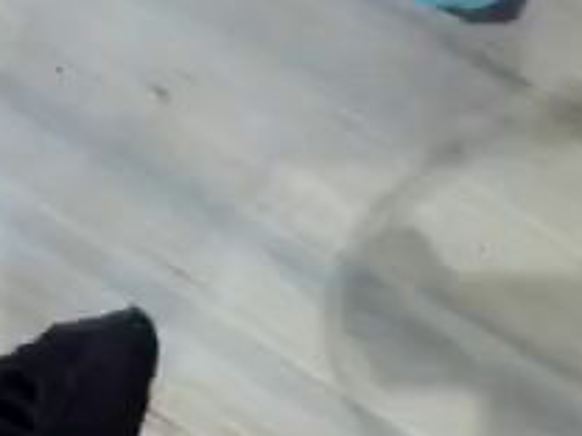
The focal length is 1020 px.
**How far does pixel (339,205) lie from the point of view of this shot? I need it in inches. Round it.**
17 in.

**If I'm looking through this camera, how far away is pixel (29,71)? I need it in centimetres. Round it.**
44 cm.

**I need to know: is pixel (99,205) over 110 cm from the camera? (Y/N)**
N.

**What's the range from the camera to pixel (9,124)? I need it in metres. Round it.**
0.45 m.

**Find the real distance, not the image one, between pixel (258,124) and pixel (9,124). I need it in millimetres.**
108 mm.

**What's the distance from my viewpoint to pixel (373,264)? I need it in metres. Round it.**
0.42 m.

